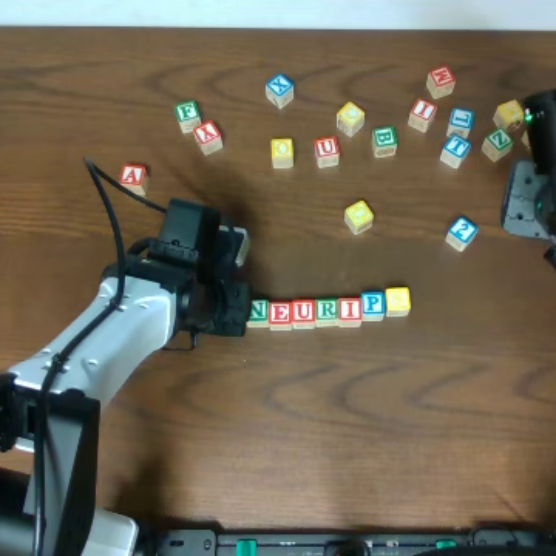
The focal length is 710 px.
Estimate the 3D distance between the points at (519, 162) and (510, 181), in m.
0.03
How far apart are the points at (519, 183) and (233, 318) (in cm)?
35.1
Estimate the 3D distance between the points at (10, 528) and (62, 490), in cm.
4.2
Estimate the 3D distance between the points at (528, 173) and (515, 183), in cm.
1.4
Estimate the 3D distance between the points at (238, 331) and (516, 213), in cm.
33.6
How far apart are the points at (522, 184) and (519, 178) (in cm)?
0.6
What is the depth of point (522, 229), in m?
0.63
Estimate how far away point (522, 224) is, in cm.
63.2
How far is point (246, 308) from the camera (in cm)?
80.1
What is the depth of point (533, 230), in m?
0.63
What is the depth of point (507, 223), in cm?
63.4
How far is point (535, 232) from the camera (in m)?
0.63
